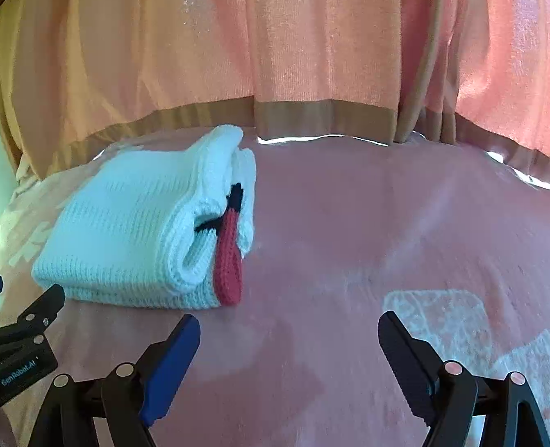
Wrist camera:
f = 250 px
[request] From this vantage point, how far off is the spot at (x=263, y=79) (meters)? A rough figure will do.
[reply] ~0.37 m
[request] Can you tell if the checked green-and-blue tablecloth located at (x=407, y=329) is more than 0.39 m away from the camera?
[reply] Not in the image
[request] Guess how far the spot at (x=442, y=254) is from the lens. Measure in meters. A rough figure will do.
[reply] ~0.21 m
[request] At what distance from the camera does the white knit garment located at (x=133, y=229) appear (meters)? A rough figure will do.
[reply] ~0.17 m
